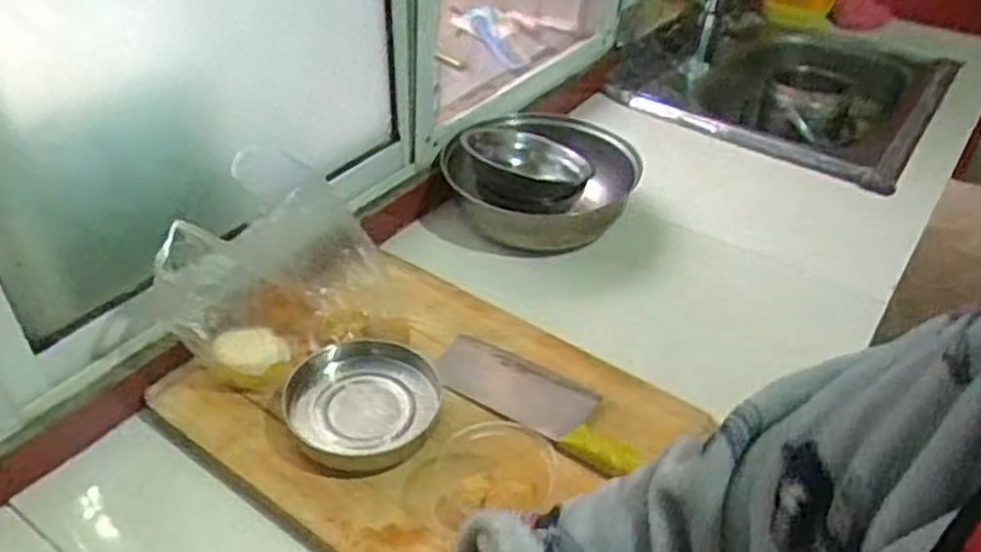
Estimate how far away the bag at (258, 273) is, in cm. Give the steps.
Opposite edges: (230, 173), (383, 317)
Real size ~ 21.2 cm
Apparent size = sqrt((383 - 230)**2 + (317 - 173)**2) = 210 px
Focal length ~ 780 px
Distance from the camera = focal length * real size / apparent size = 780 * 21.2 / 210 = 78.7 cm
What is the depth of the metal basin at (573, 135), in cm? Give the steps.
Opposite edges: (440, 169), (643, 169)
Real size ~ 29.2 cm
Apparent size = 643 - 440 = 203 px
Distance from the camera = focal length * real size / apparent size = 780 * 29.2 / 203 = 112.2 cm
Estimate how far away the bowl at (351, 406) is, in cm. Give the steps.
Opposite edges: (280, 401), (441, 401)
Real size ~ 15.9 cm
Apparent size = 441 - 280 = 161 px
Distance from the camera = focal length * real size / apparent size = 780 * 15.9 / 161 = 77.0 cm
